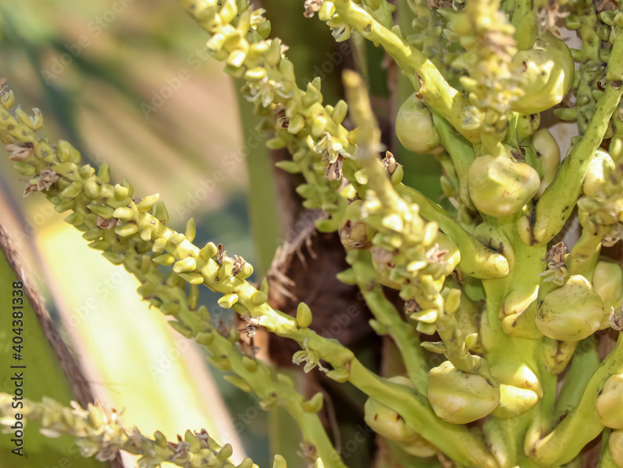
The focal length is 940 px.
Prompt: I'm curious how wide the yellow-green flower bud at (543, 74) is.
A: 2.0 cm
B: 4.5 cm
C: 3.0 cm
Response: C: 3.0 cm

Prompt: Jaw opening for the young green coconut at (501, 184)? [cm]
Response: 2.7 cm

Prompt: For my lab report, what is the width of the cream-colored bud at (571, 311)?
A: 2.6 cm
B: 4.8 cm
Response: A: 2.6 cm

